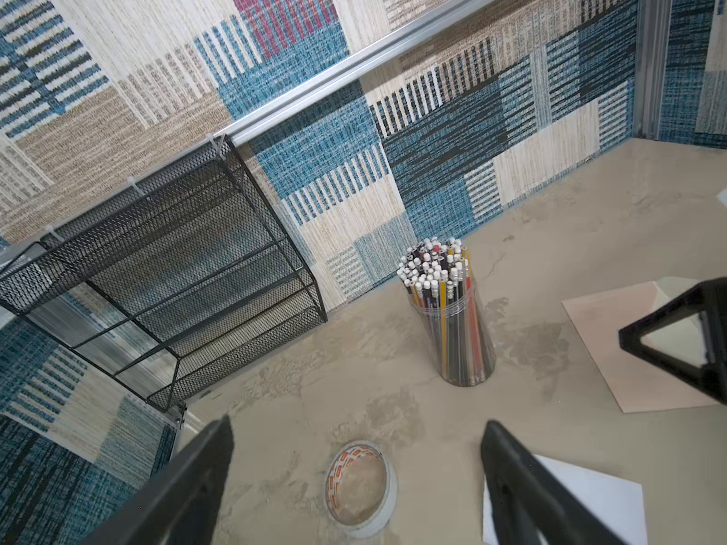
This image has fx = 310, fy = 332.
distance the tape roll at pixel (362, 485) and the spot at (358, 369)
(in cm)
16.7 centimeters
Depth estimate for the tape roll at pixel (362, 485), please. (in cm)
39.1 centimeters
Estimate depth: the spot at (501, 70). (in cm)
57.6 centimeters
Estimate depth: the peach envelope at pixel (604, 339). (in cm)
40.3 centimeters
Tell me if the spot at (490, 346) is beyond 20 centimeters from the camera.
yes
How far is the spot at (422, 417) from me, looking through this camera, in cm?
42.3 centimeters
